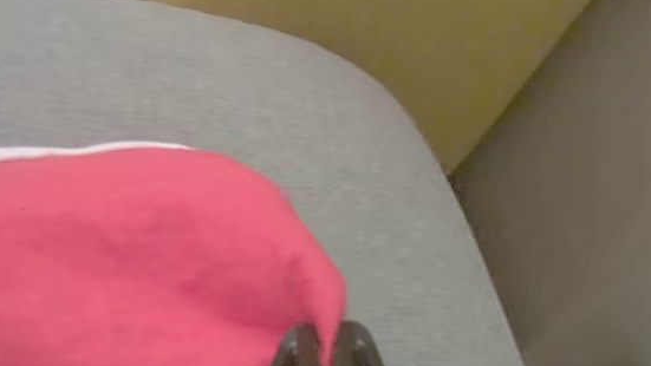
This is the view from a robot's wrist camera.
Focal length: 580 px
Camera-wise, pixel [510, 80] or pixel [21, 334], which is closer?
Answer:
Pixel [21, 334] sits closer.
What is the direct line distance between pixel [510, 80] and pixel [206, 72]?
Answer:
The distance is about 270 millimeters.
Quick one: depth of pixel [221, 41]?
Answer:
The depth is 306 millimeters.
